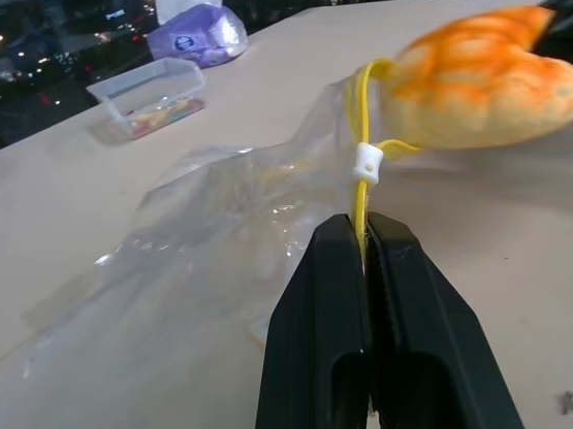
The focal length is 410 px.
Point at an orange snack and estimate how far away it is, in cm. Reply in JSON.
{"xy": [467, 88], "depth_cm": 13.8}
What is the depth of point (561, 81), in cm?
13.3
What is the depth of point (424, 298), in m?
0.065
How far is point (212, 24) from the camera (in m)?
0.575
